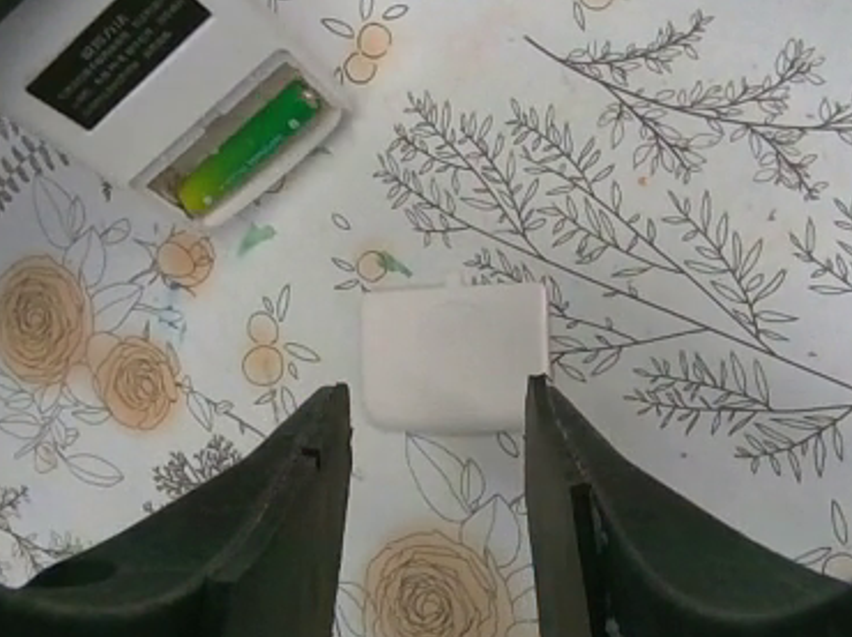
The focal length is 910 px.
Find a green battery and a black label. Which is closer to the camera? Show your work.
Green battery: at (293, 109), depth ≈ 21.6 cm
Black label: at (134, 35), depth ≈ 18.1 cm
Depths: 18.1 < 21.6
Closer to the camera: black label
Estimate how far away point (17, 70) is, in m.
0.17
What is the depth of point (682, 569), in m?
0.08
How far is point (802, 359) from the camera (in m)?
0.20
